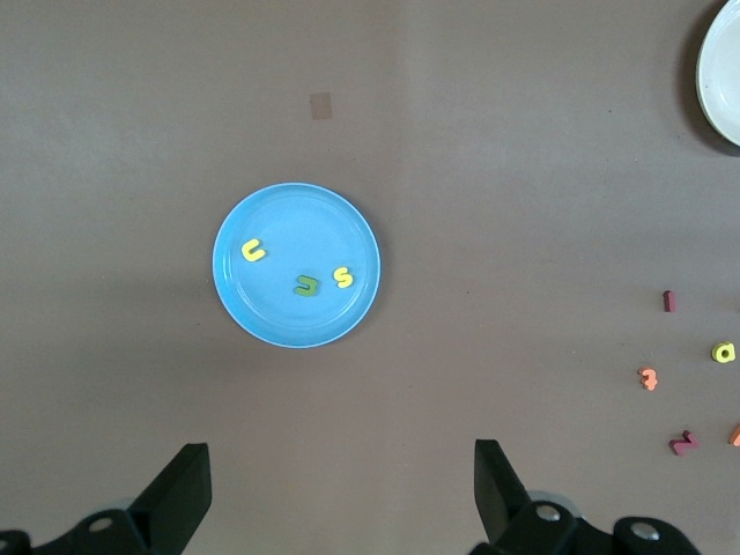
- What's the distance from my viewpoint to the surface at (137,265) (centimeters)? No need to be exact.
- Around 55 cm
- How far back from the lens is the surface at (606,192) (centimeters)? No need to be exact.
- Around 55 cm
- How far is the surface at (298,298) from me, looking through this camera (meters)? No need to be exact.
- Around 0.56 m
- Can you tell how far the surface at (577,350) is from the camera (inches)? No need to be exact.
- Around 23 in
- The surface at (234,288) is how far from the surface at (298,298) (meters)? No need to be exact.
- Around 0.08 m
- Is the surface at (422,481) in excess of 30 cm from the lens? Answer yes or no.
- Yes
